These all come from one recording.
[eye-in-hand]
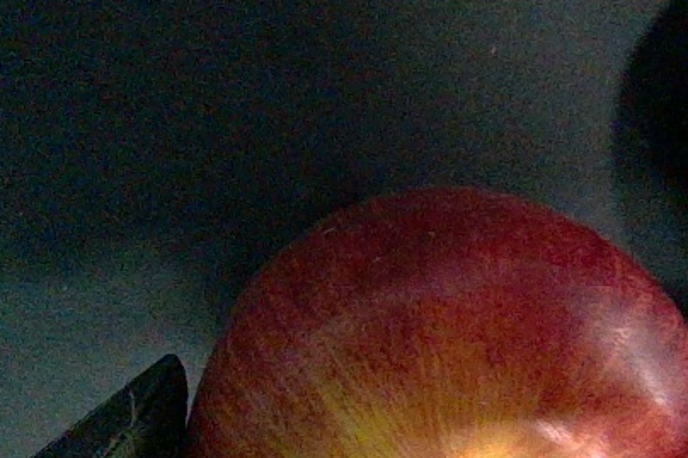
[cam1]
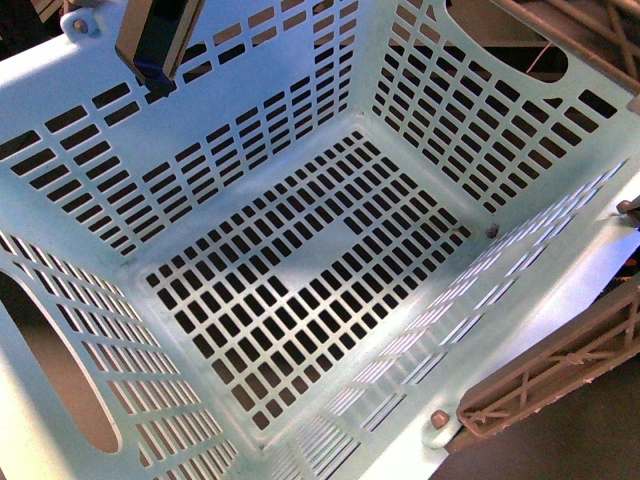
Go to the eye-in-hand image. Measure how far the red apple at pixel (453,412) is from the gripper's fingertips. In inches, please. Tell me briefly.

The fingertips are 1.2 in from the red apple at pixel (453,412).

